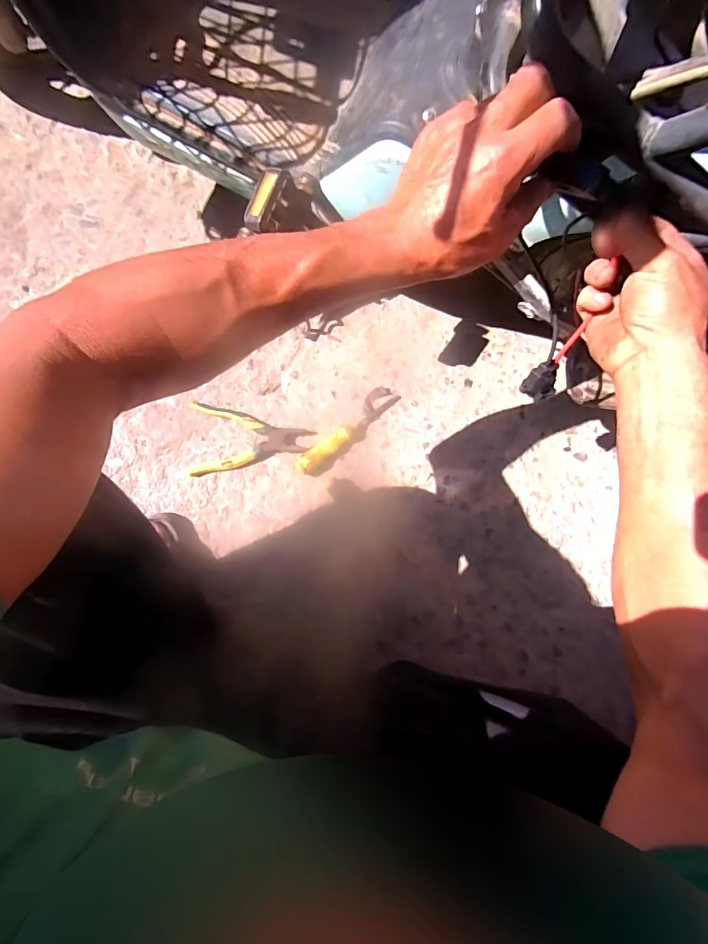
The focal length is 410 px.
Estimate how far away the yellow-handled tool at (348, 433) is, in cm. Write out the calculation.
Opposite edges: (300, 473), (392, 392)
Physical size parallel to the image plane ≈ 19.8 cm
Apparent size = √((392 - 300)² + (473 - 392)²) = 123 px
Depth = focal length × physical size / apparent size = 410 × 19.8 / 123 = 66.0 cm
